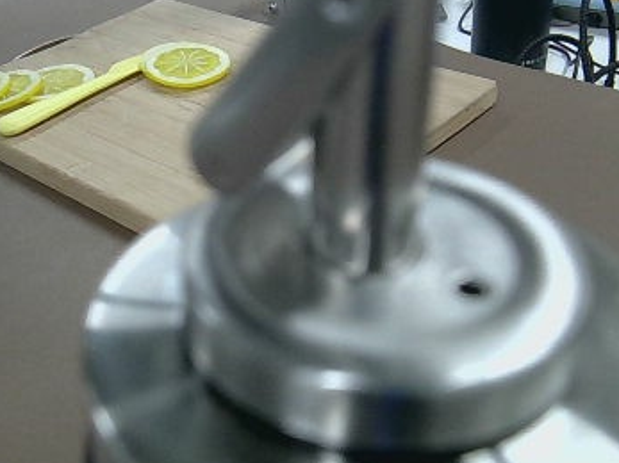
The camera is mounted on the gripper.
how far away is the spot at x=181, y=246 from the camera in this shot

15.3 cm

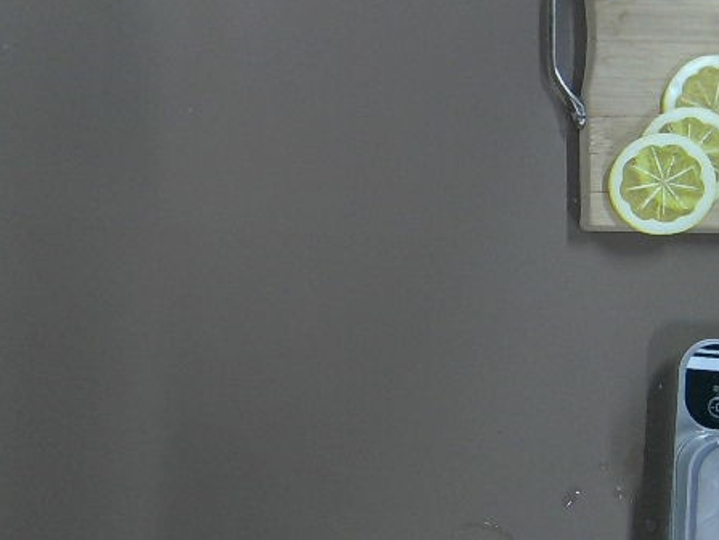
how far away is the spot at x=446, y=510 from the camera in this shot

43.2 cm

